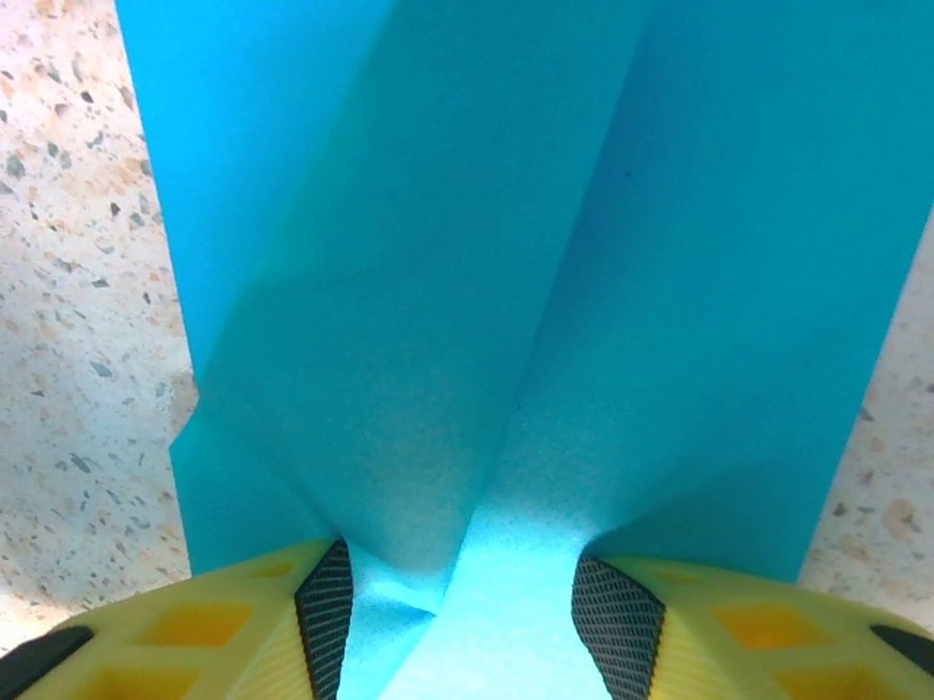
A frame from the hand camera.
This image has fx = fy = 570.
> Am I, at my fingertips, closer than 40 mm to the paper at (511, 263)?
nope
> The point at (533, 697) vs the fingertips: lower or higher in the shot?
lower
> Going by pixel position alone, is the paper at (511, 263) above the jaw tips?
yep
